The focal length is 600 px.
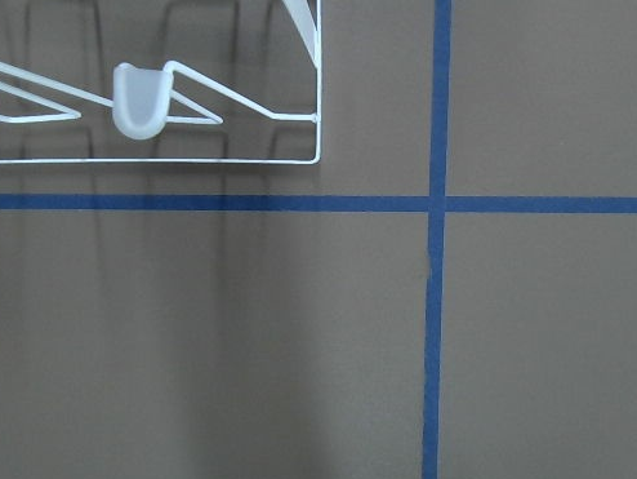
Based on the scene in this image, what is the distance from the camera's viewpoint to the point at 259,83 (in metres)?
0.359

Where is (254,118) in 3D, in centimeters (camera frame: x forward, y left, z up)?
(36.0, 3.8, 7.3)

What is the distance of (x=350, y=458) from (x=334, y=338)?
0.079m

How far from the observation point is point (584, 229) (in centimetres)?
35.4

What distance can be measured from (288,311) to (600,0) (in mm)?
260

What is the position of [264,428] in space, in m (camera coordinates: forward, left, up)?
(0.385, 0.034, -0.121)

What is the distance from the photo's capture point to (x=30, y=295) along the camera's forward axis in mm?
386

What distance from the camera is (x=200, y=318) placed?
38.0 cm

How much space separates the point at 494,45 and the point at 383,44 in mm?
65

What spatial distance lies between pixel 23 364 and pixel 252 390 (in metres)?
0.150

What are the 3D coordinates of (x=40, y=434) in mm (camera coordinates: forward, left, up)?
(398, 183, -128)

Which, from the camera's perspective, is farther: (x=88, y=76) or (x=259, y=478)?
(x=259, y=478)

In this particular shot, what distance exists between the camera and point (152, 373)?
0.387m

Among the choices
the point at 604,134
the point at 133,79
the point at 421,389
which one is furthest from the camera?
the point at 421,389

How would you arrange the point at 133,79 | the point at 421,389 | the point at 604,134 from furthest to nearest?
the point at 421,389 > the point at 604,134 > the point at 133,79

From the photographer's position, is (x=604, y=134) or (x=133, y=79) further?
(x=604, y=134)

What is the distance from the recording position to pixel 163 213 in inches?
14.68

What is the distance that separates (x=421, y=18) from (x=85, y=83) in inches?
8.09

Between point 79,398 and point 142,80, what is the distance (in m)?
0.262

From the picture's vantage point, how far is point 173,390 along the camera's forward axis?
0.387 meters

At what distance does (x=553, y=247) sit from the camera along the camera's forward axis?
0.357 meters

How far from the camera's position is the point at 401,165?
35.8 cm

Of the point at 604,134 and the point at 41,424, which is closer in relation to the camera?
the point at 604,134
